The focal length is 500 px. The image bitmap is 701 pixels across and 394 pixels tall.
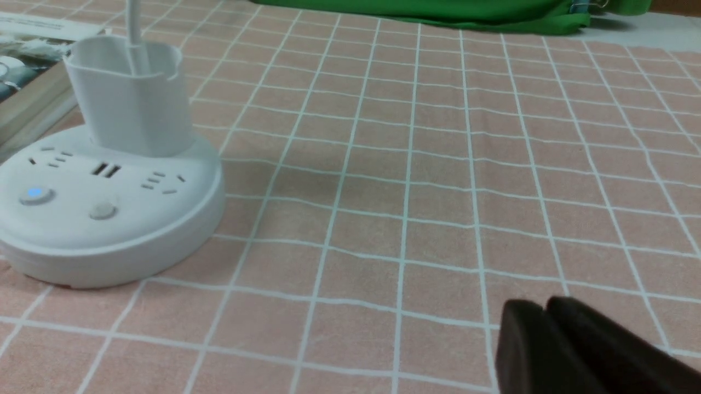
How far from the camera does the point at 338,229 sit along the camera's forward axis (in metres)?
0.329

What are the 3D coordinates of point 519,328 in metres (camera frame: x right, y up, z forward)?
(0.031, -0.024, 0.097)

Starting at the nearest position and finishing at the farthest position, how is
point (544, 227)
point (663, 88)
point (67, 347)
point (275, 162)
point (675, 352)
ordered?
point (67, 347)
point (675, 352)
point (544, 227)
point (275, 162)
point (663, 88)

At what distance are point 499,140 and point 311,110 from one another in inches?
6.58

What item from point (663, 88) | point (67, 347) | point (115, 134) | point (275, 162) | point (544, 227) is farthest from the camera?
point (663, 88)

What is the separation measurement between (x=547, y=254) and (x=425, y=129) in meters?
0.160

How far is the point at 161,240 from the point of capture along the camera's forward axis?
278 millimetres

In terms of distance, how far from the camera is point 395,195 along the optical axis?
0.362 m

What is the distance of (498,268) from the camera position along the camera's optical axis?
1.031ft

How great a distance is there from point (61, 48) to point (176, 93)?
223 mm

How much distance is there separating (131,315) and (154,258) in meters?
0.033

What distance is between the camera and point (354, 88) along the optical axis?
482 mm

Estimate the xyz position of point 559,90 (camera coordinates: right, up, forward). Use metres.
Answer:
(0.204, 0.119, 0.512)

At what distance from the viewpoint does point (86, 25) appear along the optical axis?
498 mm

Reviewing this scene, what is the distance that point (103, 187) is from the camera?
0.961ft

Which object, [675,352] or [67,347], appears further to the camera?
[675,352]

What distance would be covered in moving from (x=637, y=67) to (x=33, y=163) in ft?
1.950

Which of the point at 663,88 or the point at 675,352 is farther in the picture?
the point at 663,88

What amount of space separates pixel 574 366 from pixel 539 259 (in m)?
0.250

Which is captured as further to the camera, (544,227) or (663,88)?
(663,88)

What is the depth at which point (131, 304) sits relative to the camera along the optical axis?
0.888 feet

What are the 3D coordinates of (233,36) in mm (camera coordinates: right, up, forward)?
(-141, 187, 552)

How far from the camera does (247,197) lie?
34.6 centimetres
